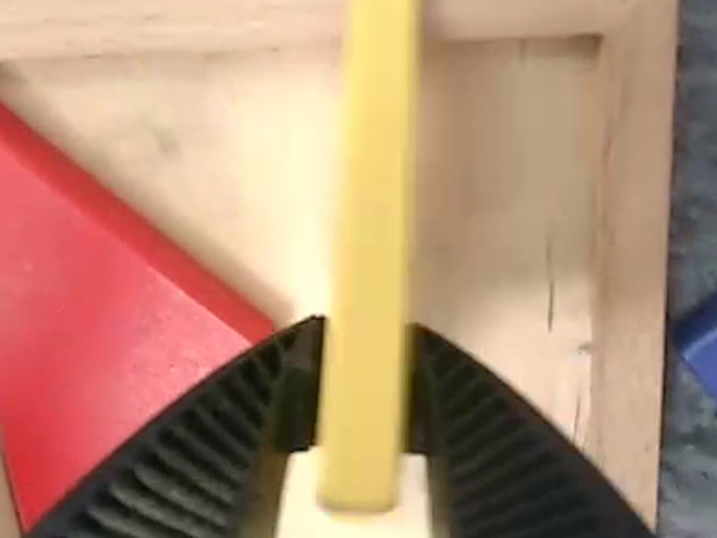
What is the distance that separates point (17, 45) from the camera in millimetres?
127

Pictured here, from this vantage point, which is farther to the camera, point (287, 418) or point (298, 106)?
point (298, 106)

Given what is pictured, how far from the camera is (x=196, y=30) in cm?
12.2

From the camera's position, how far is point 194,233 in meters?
0.14

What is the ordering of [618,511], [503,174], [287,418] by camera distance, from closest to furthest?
[618,511] < [287,418] < [503,174]

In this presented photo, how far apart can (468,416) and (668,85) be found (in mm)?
54

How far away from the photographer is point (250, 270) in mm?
144

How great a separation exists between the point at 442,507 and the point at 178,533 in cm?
2.9

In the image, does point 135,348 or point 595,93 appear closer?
point 595,93

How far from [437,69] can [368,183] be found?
2.7 cm

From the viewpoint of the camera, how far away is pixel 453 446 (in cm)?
10.2

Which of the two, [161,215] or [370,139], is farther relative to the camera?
[161,215]

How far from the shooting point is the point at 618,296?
0.13m

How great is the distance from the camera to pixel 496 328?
142mm

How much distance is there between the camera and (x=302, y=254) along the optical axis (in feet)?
0.46

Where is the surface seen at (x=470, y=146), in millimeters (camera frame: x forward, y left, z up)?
(130, -17, 19)

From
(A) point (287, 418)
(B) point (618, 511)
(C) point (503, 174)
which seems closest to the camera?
(B) point (618, 511)

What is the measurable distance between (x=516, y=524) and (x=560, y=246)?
0.06m

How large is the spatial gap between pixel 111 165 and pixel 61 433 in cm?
4.9

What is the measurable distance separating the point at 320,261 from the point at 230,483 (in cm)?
5.2

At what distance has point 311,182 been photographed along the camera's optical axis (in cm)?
13.6

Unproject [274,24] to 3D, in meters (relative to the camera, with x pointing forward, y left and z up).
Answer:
(0.120, 0.012, 0.036)

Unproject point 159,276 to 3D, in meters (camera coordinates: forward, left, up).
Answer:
(0.138, 0.032, -0.001)
